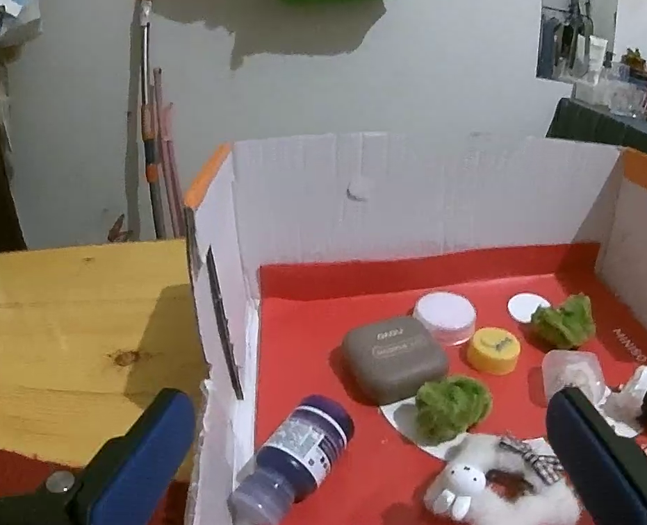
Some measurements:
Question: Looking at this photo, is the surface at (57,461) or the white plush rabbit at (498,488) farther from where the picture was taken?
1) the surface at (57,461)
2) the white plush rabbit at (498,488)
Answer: 1

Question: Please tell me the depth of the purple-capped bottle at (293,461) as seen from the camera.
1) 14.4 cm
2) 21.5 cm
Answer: 1

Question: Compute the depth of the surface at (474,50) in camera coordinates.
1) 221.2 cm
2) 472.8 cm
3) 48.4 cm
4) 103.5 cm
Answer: 4

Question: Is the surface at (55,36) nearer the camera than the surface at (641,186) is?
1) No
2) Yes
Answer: 1

